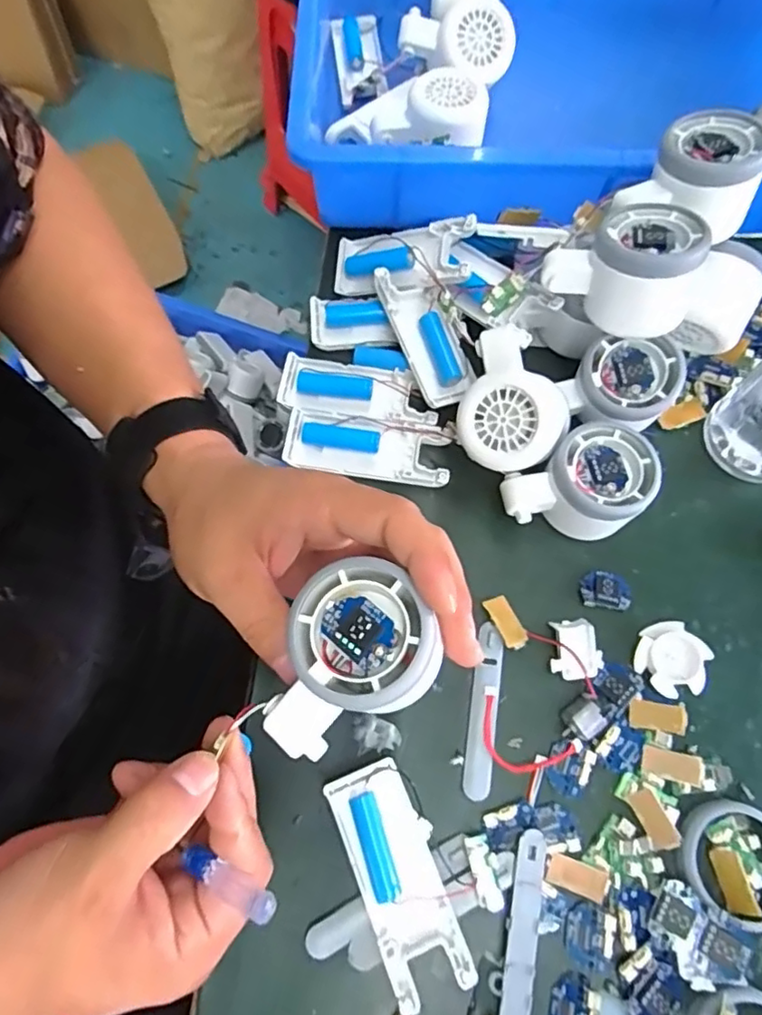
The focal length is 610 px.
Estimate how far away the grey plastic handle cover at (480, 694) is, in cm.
34.0
